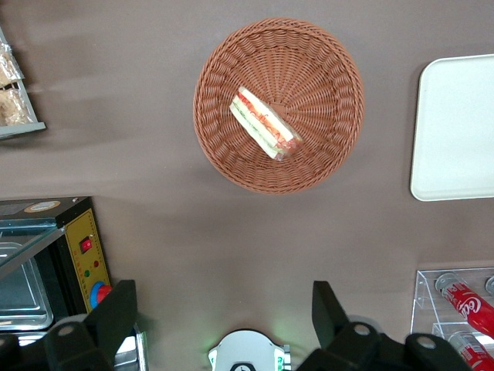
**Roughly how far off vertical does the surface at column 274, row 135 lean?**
52°

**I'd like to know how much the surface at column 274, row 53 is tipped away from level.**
2°

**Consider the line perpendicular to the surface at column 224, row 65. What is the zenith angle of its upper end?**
58°

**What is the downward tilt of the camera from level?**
72°

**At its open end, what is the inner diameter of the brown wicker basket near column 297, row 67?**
274 mm

